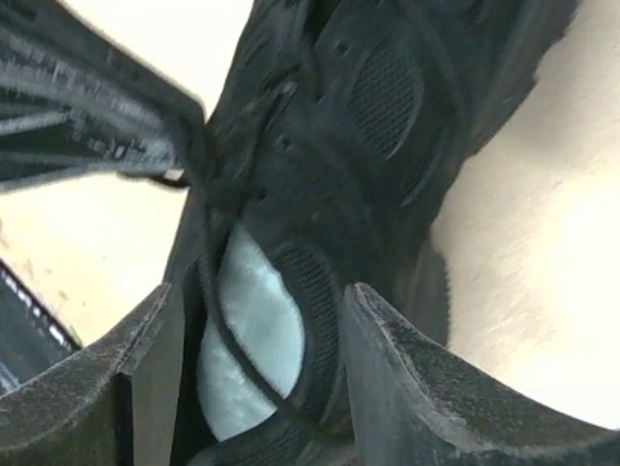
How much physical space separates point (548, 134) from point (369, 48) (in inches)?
3.38

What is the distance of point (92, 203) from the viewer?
36.5cm

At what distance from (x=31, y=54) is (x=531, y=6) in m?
0.141

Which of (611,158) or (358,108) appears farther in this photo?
(611,158)

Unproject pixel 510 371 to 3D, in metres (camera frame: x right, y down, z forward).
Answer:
(0.074, 0.052, 0.253)

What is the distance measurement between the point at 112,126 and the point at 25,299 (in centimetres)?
29.2

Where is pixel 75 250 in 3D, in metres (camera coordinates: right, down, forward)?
(-0.137, 0.010, 0.379)

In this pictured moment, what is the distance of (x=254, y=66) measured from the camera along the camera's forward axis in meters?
0.204

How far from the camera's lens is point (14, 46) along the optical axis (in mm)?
138

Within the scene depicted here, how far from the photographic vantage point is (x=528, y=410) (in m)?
0.080

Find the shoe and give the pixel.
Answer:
[403,46]

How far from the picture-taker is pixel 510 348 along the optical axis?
0.251 metres

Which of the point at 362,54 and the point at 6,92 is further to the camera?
the point at 362,54

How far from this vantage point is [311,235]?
0.178m

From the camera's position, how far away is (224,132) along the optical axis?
0.640 ft

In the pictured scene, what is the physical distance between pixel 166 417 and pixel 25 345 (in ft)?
1.107

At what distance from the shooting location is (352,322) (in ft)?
0.437

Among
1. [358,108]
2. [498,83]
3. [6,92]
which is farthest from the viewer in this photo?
[498,83]
